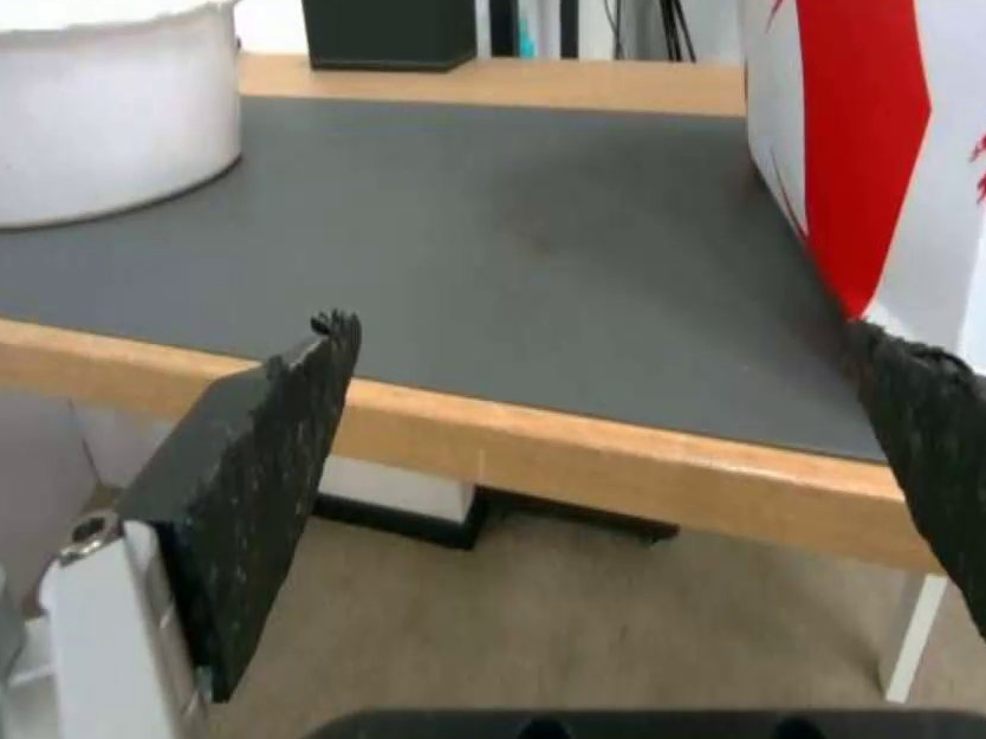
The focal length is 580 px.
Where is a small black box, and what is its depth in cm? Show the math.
Position in the image: (374, 17)
Endpoints: (305, 19), (474, 16)
Size in pixels = √((474 − 305)² + (19 − 16)²) = 169 px
Real size ≈ 22.4 cm
Depth = focal length × real size ÷ size in pixels = 580 × 22.4 ÷ 169 = 76.9 cm
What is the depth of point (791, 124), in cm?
25.1
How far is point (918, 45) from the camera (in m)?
0.178
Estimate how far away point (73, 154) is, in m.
0.349
